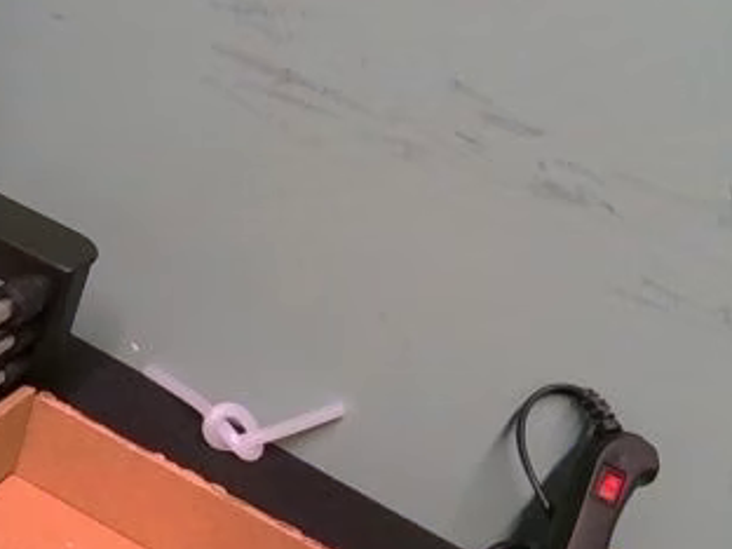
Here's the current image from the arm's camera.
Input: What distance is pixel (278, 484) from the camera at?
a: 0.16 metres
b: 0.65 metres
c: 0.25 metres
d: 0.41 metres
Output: d
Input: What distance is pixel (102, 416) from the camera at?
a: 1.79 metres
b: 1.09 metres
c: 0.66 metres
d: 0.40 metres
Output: d
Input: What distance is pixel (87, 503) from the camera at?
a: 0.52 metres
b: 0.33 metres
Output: b
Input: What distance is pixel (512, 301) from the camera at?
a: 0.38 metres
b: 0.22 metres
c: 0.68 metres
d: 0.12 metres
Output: a
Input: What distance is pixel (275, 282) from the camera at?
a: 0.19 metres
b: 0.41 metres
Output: b
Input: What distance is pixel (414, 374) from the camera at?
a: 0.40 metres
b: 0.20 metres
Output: a
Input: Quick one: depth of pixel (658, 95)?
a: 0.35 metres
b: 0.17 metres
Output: a
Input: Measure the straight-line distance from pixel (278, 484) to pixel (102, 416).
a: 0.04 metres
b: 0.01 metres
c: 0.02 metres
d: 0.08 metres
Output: d
